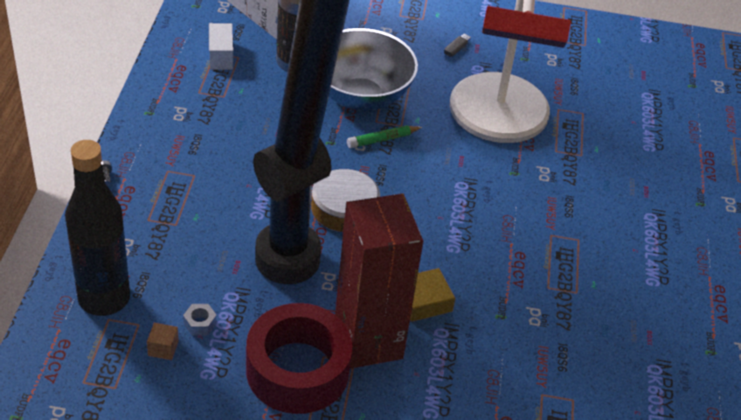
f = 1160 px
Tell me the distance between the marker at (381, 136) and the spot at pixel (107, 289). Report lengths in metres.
0.44 metres
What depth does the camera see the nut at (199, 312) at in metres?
1.33 metres
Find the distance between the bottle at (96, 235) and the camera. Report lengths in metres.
1.23 metres
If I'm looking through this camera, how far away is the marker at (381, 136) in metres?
1.56 metres
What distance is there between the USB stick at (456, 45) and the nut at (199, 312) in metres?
0.61 metres
